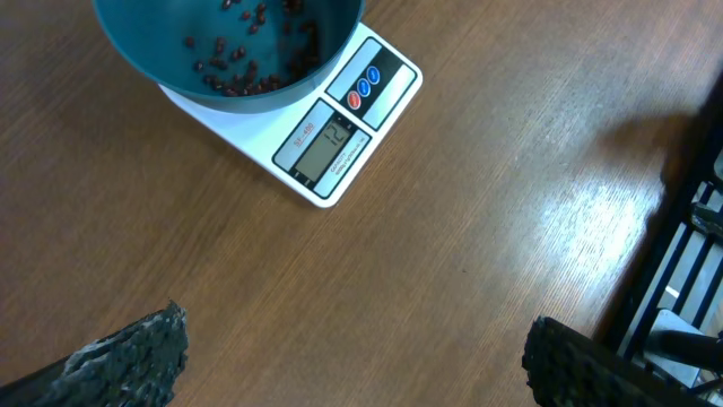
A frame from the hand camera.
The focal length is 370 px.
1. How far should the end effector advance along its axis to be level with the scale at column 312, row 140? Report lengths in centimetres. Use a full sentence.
Counting only the direction the gripper points, the scale is ahead of the jaw tips by 22.2 centimeters.
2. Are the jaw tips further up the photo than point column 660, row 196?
No.
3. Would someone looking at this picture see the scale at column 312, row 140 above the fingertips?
Yes.
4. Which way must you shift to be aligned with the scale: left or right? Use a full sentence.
In the photo, the scale is found to the left of the gripper.
